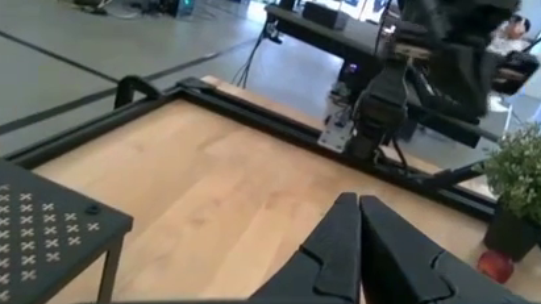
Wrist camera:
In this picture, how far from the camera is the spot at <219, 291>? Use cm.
43.7 centimeters.
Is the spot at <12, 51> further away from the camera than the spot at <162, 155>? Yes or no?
Yes.
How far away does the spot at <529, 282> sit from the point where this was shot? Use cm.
60.9 centimeters.
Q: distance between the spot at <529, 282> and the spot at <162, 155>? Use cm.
57.8 centimeters.
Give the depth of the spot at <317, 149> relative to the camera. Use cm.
79.2 centimeters.
